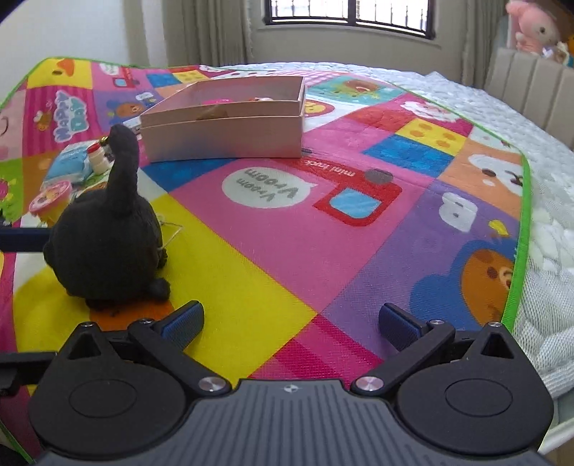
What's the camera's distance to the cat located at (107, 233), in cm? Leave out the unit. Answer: 12.3
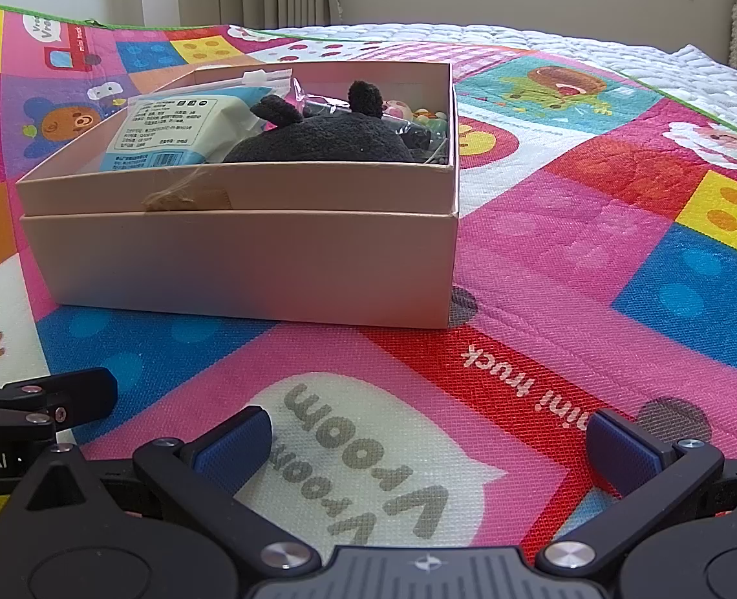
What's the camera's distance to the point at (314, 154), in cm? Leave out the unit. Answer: 17.2
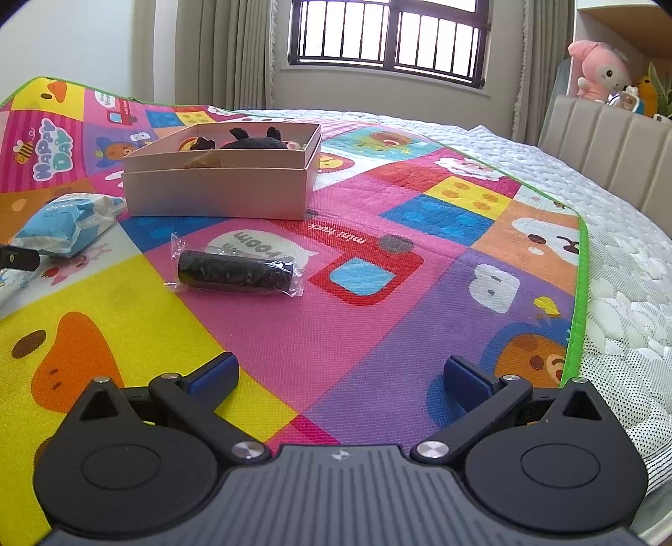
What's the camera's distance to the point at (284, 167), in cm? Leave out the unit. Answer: 26.2
